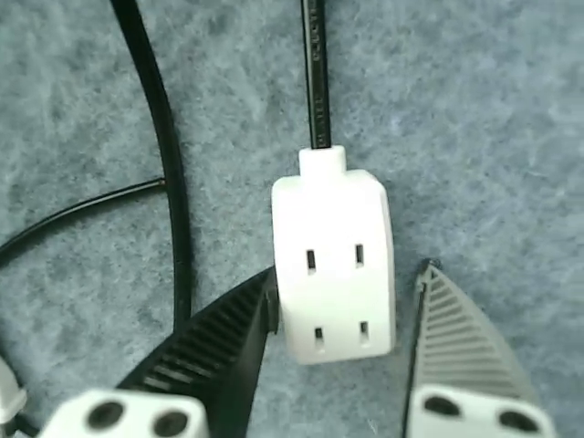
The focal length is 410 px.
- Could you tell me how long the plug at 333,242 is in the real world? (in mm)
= 58
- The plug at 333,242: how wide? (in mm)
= 31
